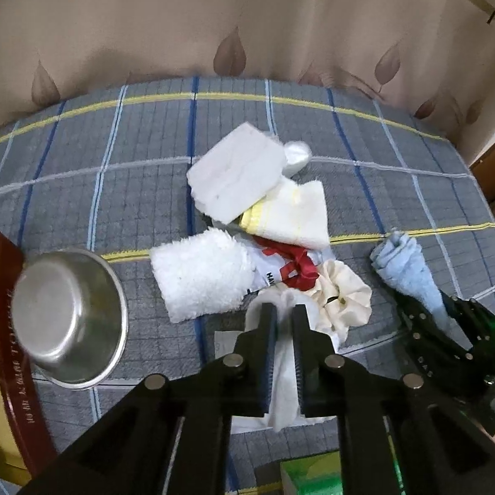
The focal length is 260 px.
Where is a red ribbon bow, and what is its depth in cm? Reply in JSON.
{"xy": [299, 267], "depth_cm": 19.6}
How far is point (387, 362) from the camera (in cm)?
21.2
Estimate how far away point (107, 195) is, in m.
0.212
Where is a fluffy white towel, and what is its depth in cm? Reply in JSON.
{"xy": [200, 271], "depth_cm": 16.4}
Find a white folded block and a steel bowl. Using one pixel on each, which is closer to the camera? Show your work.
White folded block: pixel (233, 172), depth ≈ 17.6 cm
Steel bowl: pixel (71, 317), depth ≈ 12.7 cm
Compare the depths: 12.7 < 17.6
Closer to the camera: steel bowl
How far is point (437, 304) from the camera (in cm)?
21.9
